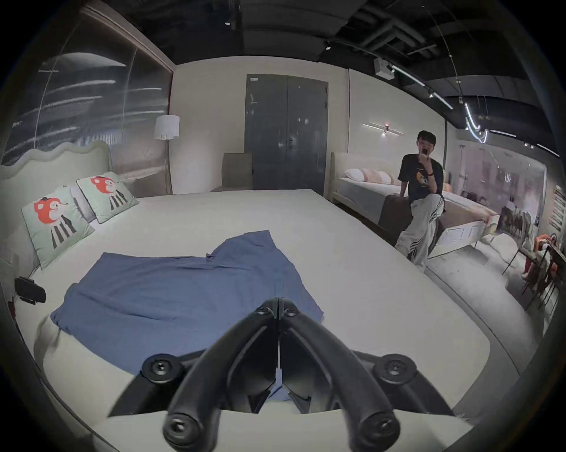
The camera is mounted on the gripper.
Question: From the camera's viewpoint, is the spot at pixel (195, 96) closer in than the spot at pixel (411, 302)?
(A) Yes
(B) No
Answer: B

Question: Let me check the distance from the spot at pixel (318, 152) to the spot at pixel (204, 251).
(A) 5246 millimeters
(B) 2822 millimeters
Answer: B

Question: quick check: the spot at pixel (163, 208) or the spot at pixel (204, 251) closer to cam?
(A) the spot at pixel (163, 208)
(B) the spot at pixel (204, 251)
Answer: B

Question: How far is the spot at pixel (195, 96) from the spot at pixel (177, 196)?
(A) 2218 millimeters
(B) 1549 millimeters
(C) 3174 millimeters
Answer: A

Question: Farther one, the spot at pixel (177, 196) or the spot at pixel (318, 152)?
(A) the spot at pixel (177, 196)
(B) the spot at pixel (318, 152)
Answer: B

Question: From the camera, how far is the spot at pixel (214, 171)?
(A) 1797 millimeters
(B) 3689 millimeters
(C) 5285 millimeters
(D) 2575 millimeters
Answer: D

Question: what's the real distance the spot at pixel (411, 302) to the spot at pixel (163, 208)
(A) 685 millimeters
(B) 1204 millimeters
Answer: B

